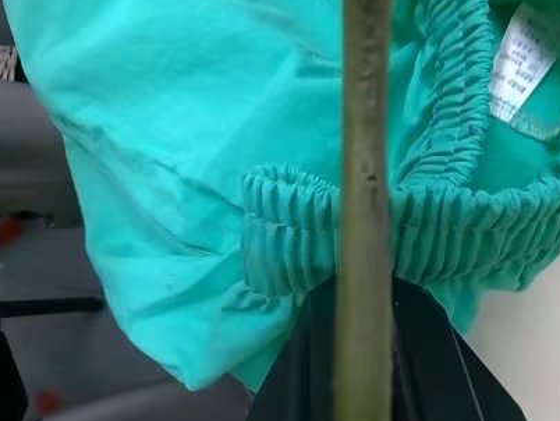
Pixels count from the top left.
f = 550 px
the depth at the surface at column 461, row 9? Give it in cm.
Approximately 11.4 centimeters.
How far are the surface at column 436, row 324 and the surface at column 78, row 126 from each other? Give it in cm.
Best guess: 11.2 centimeters.
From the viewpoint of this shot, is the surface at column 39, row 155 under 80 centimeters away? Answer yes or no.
Yes
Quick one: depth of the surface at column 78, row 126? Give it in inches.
About 5.8 inches from the camera.
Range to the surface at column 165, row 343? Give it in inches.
That's 4.8 inches.
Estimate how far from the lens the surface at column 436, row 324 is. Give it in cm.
That's 7.1 centimeters.
